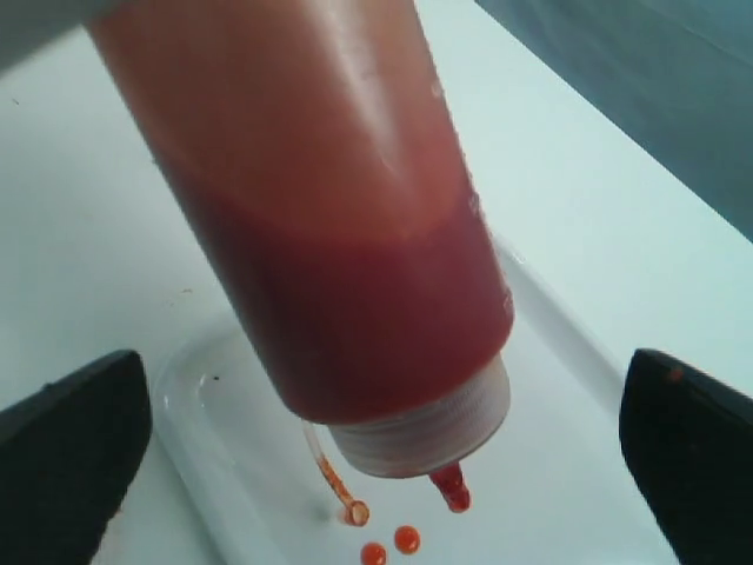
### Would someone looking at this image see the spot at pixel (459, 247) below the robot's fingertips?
No.

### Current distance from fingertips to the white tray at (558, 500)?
0.182 m in a straight line.

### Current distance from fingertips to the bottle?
0.064 m in a straight line.

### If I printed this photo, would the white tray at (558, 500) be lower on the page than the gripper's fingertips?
Yes.

